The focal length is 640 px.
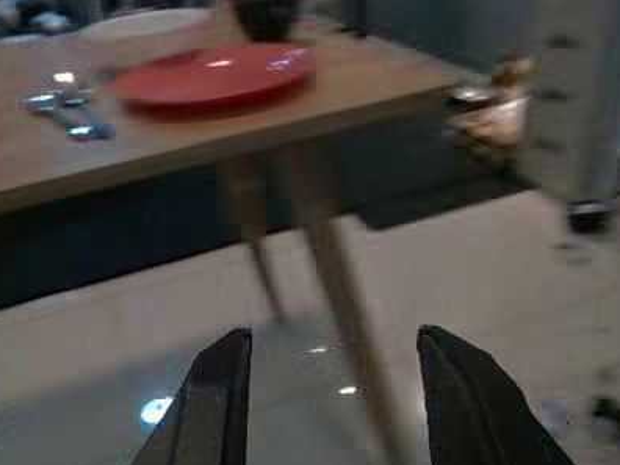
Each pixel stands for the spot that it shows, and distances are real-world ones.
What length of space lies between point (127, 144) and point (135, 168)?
1.66 inches

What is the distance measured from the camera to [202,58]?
2.453 ft

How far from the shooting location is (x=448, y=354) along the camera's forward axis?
12.3 cm

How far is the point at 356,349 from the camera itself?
0.81 m

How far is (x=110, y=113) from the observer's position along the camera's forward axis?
25.48 inches

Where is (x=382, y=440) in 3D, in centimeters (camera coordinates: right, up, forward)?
(9.7, -28.0, 85.5)

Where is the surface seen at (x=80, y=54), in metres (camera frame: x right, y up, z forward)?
(-0.328, 0.254, 0.911)

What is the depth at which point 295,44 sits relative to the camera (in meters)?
0.75

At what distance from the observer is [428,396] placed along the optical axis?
0.12 metres

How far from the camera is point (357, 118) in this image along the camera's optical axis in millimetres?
604

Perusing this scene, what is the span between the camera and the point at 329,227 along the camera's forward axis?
0.74 metres

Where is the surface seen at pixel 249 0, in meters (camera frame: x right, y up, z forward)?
(-0.074, 0.278, 0.786)

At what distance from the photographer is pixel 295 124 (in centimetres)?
57.7
